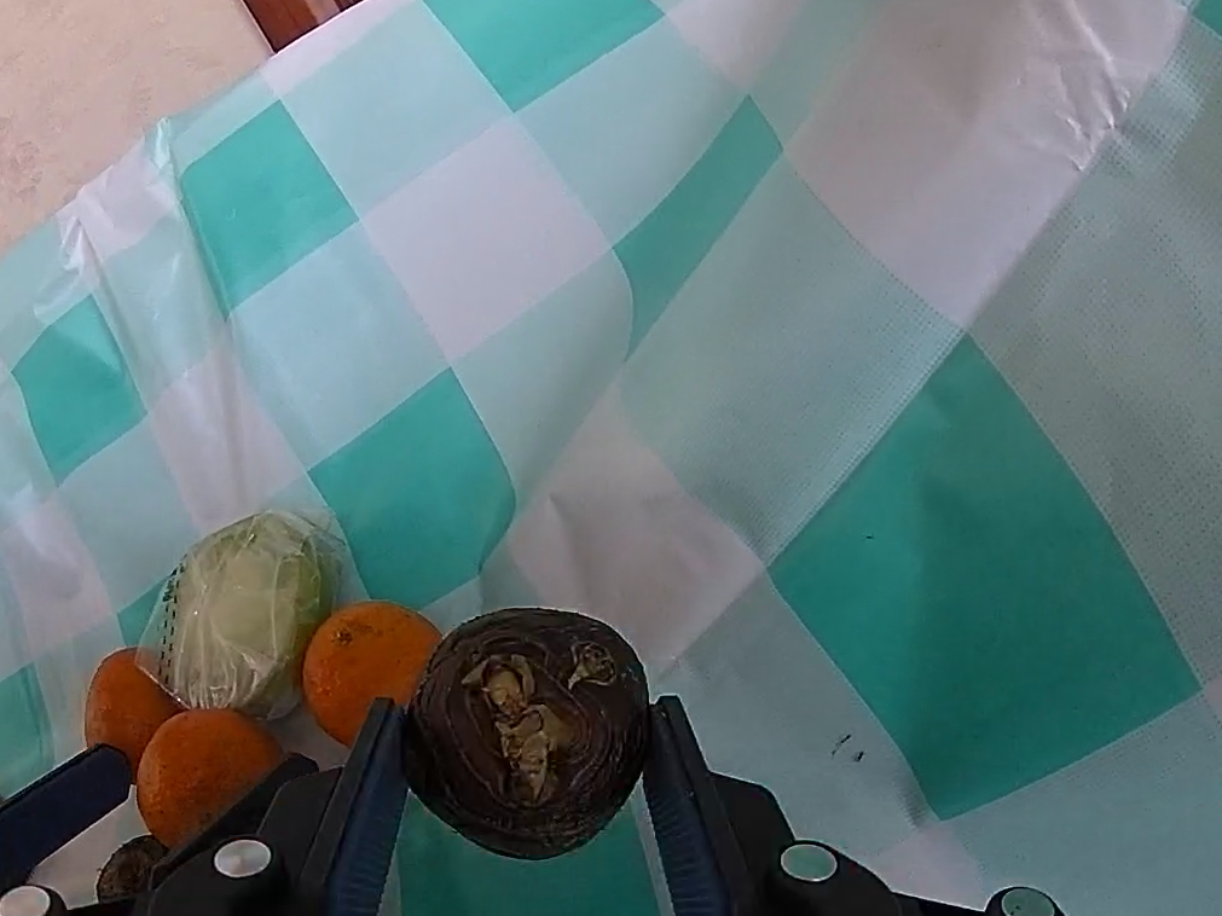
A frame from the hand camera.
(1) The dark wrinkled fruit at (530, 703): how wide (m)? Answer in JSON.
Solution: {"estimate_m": 0.04}
